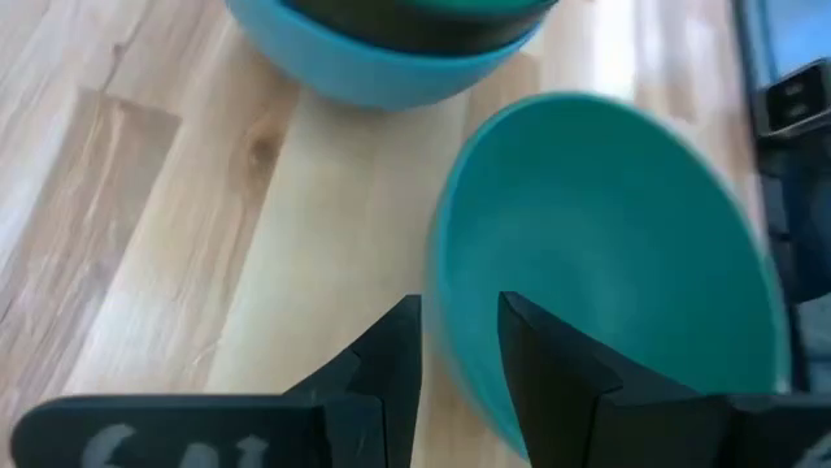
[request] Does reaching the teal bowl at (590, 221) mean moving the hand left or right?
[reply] right
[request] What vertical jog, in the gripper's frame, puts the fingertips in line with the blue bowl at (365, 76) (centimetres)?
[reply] up by 5.8 centimetres
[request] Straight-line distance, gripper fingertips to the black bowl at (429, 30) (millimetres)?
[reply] about 76 millimetres
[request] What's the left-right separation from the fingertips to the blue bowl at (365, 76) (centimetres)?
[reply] left by 2.7 centimetres
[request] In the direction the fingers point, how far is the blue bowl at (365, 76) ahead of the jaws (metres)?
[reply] about 0.043 metres
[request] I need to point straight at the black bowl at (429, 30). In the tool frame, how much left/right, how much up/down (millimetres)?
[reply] left by 8 millimetres, then up by 69 millimetres
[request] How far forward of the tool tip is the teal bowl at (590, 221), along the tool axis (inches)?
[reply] about 4.3 inches
